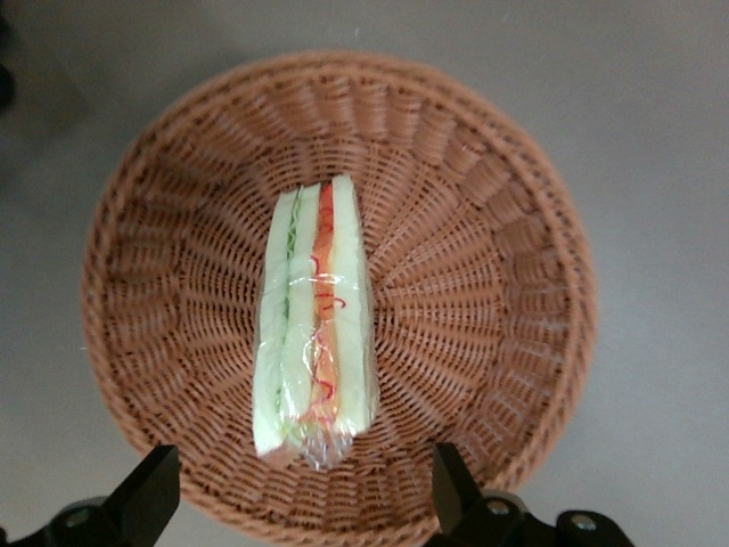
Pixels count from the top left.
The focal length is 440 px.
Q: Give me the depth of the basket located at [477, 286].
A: 29.2 centimeters
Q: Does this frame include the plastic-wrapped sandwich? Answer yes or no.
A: Yes
